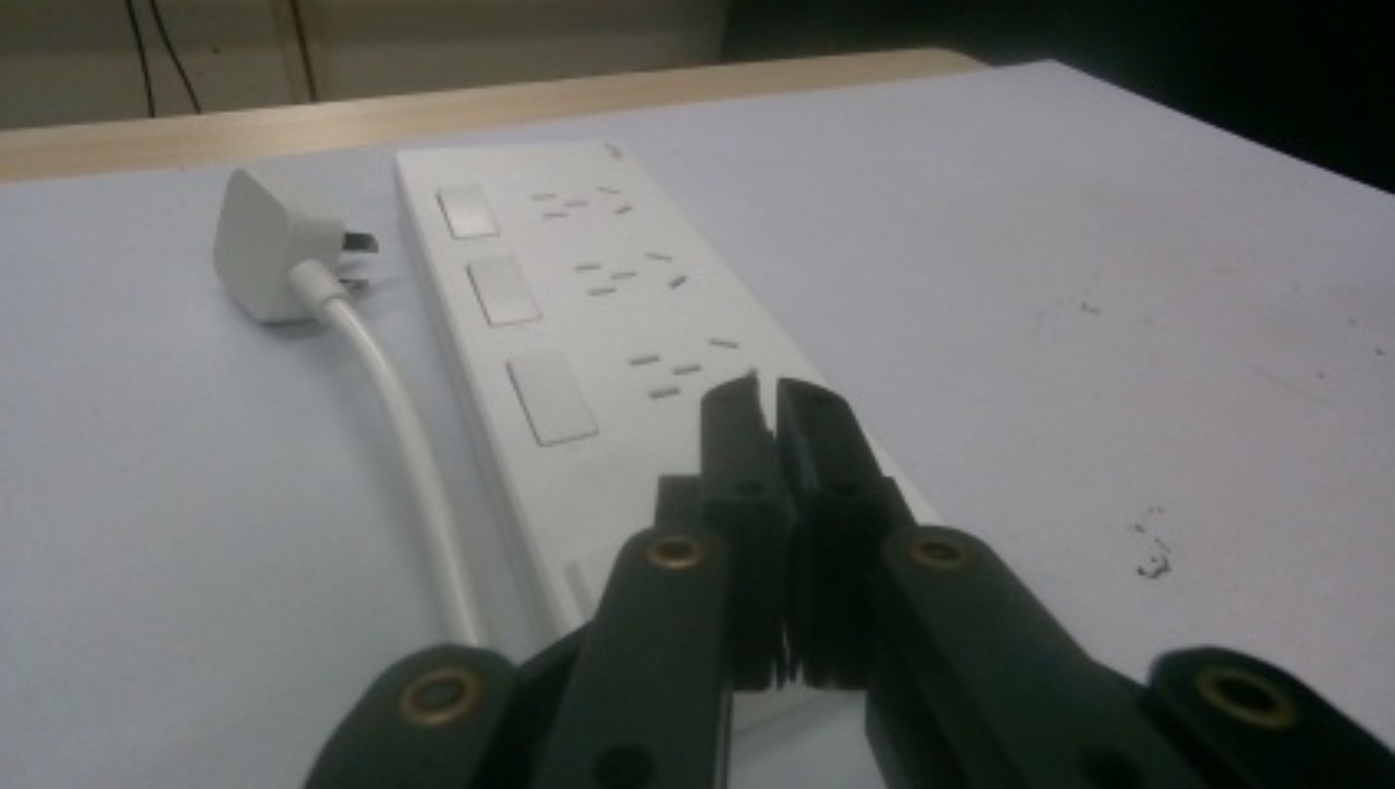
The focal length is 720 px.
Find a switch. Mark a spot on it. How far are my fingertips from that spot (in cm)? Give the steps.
Where the fingertips would meet: at (758, 442), depth ≈ 11.4 cm
Switch: at (541, 369), depth ≈ 17.5 cm
Forward = object depth - fingertip depth = 17.5 - 11.4 = 6.1 cm
Right of the fingertips ≈ -4.8 cm
Down from the fingertips ≈ -1.4 cm
Straight-line distance = √(forward² + right² + down²) = √(6.1² + (-4.8)² + (-1.4)²) = 7.9 cm
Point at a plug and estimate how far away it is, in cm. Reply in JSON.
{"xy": [278, 228], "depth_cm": 19.3}
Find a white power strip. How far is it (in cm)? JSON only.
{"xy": [597, 317], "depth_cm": 19.5}
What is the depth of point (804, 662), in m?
0.085
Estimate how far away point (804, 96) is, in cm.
41.7
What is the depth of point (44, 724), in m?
0.126
